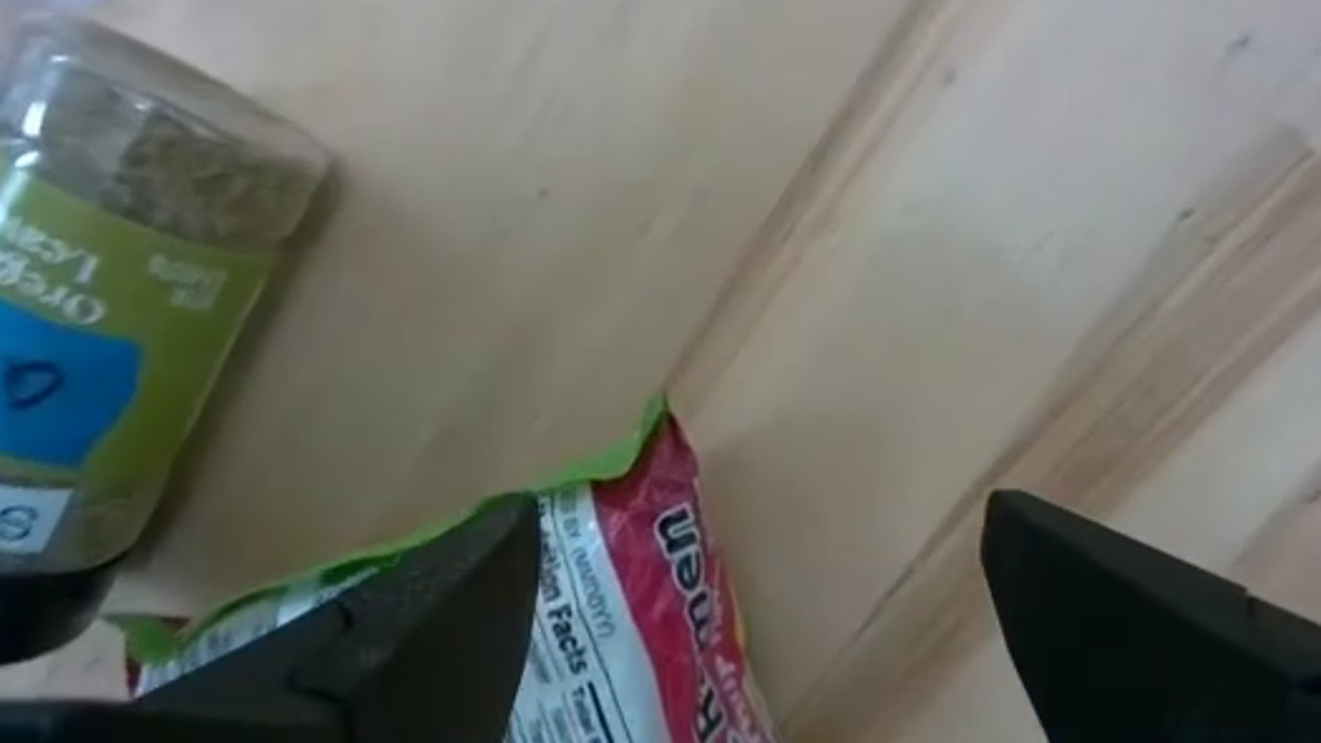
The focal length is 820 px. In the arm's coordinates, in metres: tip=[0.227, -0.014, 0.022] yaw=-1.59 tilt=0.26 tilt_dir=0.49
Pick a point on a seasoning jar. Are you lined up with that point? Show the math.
Seasoning jar: pixel (137, 185)
Where the gripper would land: (774, 460)
Gap right in the picture ≈ -0.093 m
Gap up in the picture ≈ 0.047 m
Picture right, in the arm's axes = (cos(yaw), sin(yaw)) = (cos(-1.59), sin(-1.59)) = (-0.019, -1.000)
Picture up, in the arm's axes = (-sin(yaw), cos(yaw)) = (1.000, -0.019)
Move = gap right × picture right + gap up × picture up = -0.093 × (-0.019, -1.000) + 0.047 × (1.000, -0.019) = (0.049, 0.092) m
New position = tip + move = (0.227, -0.014) + (0.049, 0.092) = (0.276, 0.078) m
Distance to move = √(0.049² + 0.092²) = 0.104 m
Lined up (within 0.02 m)? 0.104 ≥ 0.02, so no
